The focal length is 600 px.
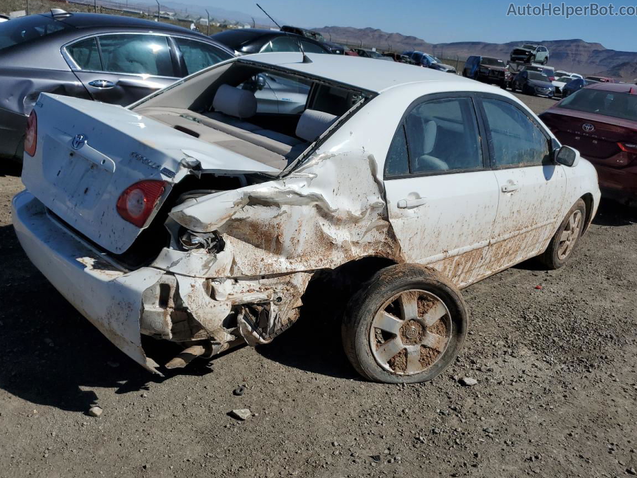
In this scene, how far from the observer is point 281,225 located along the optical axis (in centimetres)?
284

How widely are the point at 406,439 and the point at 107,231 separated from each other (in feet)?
5.77

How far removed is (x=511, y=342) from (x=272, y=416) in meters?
1.88

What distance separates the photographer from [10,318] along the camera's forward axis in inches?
141

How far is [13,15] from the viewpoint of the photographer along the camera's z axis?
19.7m

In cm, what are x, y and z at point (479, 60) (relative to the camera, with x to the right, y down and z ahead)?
(960, -1066, 3562)

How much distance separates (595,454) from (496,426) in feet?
1.62

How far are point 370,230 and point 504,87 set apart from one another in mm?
33688

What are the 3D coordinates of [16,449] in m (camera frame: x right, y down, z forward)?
(-1.31, 0.91, 2.66)

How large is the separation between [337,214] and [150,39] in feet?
14.1

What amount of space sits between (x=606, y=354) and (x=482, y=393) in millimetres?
1209

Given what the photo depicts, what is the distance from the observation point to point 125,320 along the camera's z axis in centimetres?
260

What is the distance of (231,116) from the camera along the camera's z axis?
4.34 meters

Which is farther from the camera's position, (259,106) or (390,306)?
(259,106)

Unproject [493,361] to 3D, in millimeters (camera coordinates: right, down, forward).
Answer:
(1120, 783, 3850)

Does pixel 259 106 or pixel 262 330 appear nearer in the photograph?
pixel 262 330

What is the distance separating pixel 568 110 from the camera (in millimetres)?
7755

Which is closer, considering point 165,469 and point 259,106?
point 165,469

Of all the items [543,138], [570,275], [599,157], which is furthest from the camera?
[599,157]

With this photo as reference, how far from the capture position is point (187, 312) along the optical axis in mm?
2635

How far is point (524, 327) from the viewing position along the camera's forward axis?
437 cm

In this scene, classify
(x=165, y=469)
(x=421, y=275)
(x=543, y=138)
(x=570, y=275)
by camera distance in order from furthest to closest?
(x=570, y=275), (x=543, y=138), (x=421, y=275), (x=165, y=469)

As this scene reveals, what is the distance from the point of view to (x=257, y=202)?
2.74 metres
